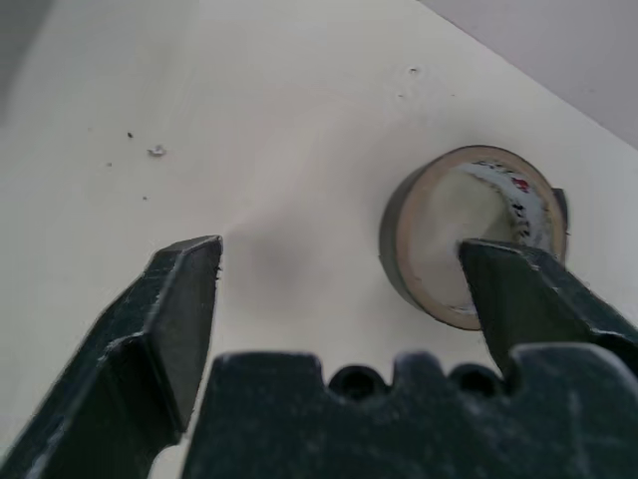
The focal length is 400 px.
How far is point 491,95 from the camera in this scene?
0.414ft

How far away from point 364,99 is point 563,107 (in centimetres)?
6.9

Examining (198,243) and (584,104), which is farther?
(584,104)

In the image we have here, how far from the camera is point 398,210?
0.11m

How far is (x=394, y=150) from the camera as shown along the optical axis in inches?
4.75

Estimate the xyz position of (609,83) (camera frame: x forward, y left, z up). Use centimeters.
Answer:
(13.4, -10.0, 5.1)

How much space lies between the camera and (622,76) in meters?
0.14

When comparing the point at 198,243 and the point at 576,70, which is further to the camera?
the point at 576,70

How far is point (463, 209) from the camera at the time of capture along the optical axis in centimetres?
12.1

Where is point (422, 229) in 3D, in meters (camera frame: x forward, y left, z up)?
(0.120, -0.032, 0.001)

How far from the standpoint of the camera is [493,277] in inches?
3.61

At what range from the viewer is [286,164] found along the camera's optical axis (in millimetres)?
115

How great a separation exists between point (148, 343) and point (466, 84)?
0.12 metres

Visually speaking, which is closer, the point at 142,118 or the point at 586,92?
the point at 142,118

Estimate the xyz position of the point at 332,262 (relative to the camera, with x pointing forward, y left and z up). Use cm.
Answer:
(11.6, -0.5, -0.9)

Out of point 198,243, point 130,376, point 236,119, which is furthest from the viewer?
point 236,119

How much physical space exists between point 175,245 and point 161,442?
45 mm

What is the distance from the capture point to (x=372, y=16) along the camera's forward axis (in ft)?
0.40

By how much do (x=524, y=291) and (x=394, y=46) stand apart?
84 mm

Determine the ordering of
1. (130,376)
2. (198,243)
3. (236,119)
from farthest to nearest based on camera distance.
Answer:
1. (236,119)
2. (198,243)
3. (130,376)

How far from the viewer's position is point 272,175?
114mm

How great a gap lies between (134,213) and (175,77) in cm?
4.0
